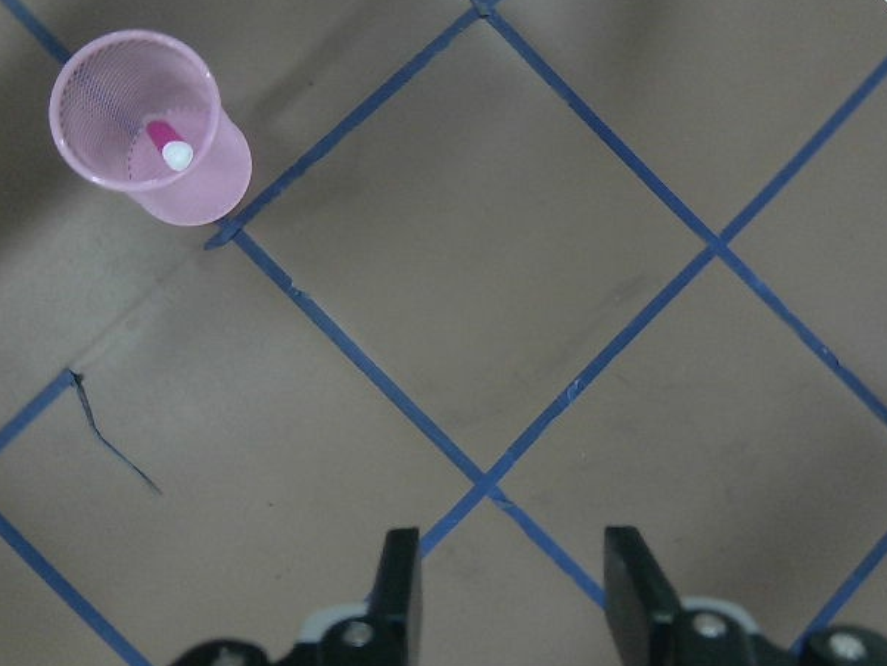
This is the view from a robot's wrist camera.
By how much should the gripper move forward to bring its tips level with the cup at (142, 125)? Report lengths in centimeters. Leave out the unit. 30.0
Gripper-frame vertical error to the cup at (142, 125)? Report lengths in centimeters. up 15.6
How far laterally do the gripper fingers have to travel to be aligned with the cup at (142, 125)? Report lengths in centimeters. left 22.2
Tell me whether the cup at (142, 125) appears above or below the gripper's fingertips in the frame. above
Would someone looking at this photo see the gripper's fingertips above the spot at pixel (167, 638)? yes
